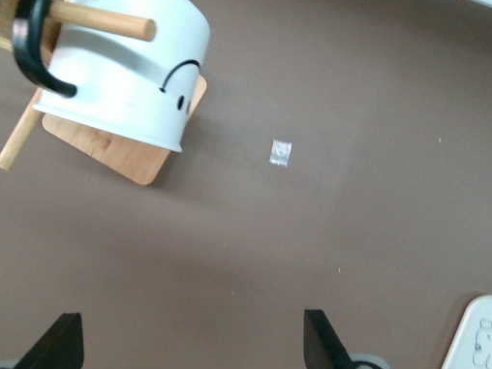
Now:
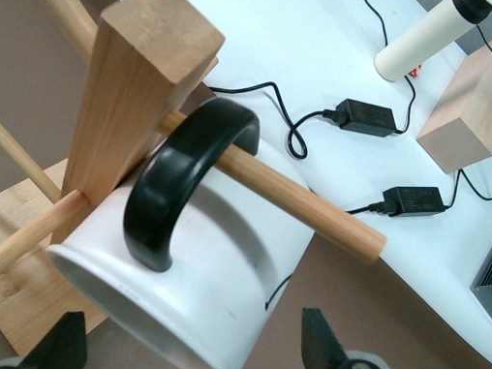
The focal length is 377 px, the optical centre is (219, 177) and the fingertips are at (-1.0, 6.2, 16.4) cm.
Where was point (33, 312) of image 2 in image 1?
[126, 152]
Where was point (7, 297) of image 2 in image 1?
[106, 148]
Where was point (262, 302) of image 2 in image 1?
[154, 89]
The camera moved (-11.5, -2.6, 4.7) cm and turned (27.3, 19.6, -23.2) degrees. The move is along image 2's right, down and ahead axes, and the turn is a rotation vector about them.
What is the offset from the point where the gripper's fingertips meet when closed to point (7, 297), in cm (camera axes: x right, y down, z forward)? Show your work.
Same point in image 1: (106, 148)
Lens distortion: small
Corrected for the turn = (106, 148) rotated by (-27.3, -19.6, 23.2) degrees = (-81, 258)
Parallax in x = -81 − 7 = -88 px
Pixels from centre = -81 − 219 = -300 px
Depth = (focal length × move right − pixels from centre × move ahead) ÷ parallax = (377 × (-11.5) − (-300) × 4.7) ÷ (-88) = (-4335.5 − (-1410)) ÷ (-88) = -2925.5 ÷ (-88) = 33.2 cm
Right of the camera ≈ -18.9 cm
Down from the camera ≈ 10.8 cm
From the fingertips = (right, down, depth) − fingertips = (-18.9, 10.8, 33.2) − (-1.0, 6.2, 16.4) = (-17.9, 4.6, 16.8) cm
Between the fingers? no
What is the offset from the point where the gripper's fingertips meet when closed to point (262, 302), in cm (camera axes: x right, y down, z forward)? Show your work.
Same point in image 1: (154, 89)
Lens distortion: small
Corrected for the turn = (154, 89) rotated by (-27.3, -19.6, 23.2) degrees = (18, 220)
Parallax in x = 18 − 262 = -244 px
Pixels from centre = 18 − 219 = -201 px
Depth = (focal length × move right − pixels from centre × move ahead) ÷ parallax = (377 × (-11.5) − (-201) × 4.7) ÷ (-244) = (-4335.5 − (-944.7)) ÷ (-244) = -3390.8 ÷ (-244) = 13.9 cm
Right of the camera = (x − centre x) × depth ÷ focal length = (262 − 219) × 13.9 ÷ 377 = 1.6 cm
Down from the camera = (y − centre y) × depth ÷ focal length = (302 − 177) × 13.9 ÷ 377 = 4.6 cm
From the fingertips = (right, down, depth) − fingertips = (1.6, 4.6, 13.9) − (-1.0, 6.2, 16.4) = (2.6, -1.6, -2.5) cm
Between the fingers? maybe
